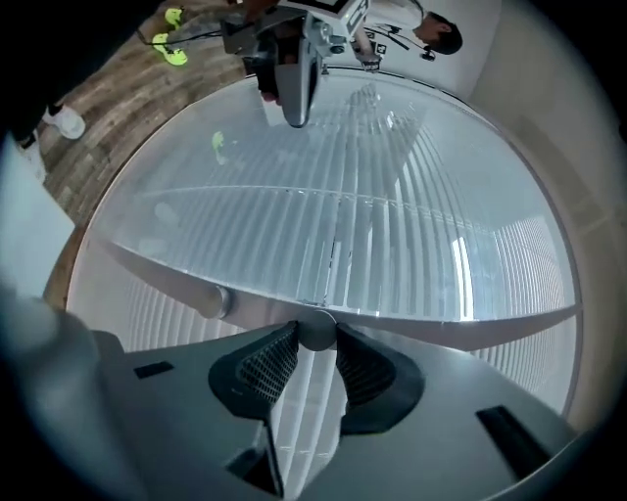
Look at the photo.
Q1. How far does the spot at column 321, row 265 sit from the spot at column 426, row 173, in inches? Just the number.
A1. 10.0

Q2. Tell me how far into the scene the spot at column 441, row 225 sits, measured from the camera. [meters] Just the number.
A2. 0.161

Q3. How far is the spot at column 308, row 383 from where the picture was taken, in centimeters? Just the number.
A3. 9.8

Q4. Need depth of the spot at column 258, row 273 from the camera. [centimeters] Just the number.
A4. 14.5

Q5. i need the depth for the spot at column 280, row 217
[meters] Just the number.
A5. 0.174

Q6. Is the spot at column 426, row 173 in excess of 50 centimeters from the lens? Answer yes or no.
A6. No

